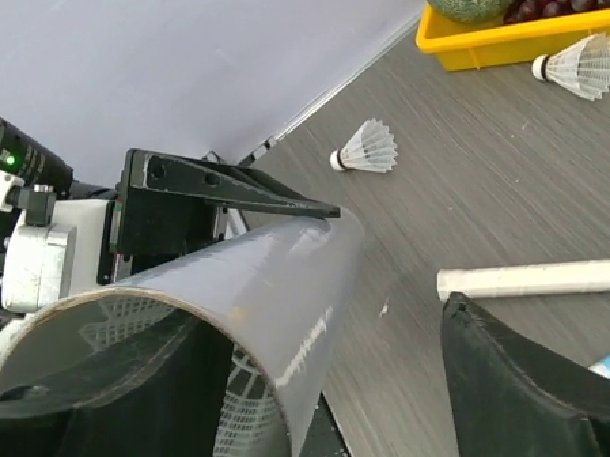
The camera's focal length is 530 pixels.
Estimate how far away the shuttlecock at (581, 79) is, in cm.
53.0
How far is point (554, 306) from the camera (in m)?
0.466
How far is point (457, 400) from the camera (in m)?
0.128
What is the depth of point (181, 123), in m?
0.763
